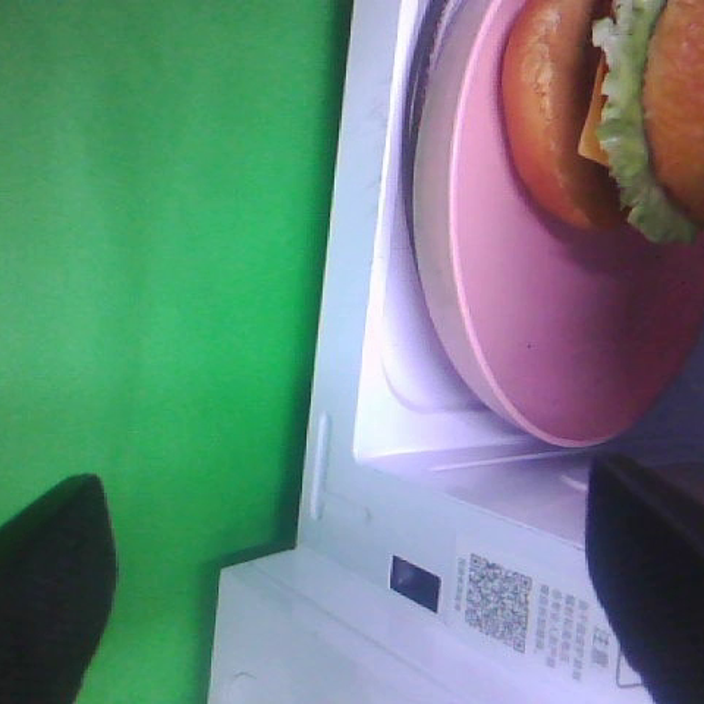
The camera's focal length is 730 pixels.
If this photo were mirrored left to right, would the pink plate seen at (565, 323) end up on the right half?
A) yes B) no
B
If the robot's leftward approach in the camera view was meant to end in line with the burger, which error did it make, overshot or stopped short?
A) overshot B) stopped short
A
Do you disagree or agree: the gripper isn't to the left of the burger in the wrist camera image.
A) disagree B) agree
A
